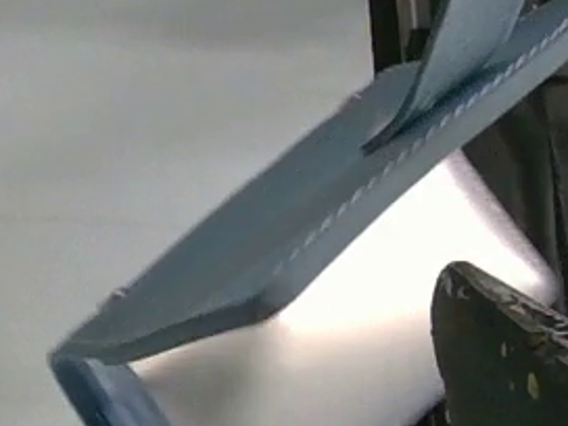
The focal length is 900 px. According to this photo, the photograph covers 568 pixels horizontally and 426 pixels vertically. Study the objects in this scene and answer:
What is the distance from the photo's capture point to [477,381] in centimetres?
13.0

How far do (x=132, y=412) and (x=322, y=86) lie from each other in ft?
1.028

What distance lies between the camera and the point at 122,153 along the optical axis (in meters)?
0.432

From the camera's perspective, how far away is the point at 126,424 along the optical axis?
0.163 meters

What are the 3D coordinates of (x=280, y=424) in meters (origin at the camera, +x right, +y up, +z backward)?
(-0.001, -0.041, -0.178)

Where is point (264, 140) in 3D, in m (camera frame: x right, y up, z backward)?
(-0.011, 0.036, -0.442)

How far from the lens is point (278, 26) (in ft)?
1.537

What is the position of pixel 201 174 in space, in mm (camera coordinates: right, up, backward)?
(-41, 19, -431)

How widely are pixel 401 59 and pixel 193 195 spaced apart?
131 millimetres

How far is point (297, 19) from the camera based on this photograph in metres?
0.471

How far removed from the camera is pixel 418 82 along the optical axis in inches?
5.00

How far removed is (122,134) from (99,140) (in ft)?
0.038

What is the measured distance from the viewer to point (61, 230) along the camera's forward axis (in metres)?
0.414

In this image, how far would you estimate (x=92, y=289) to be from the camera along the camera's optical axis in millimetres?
403

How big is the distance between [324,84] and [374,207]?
0.344 metres

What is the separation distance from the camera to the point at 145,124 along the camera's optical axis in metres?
0.440
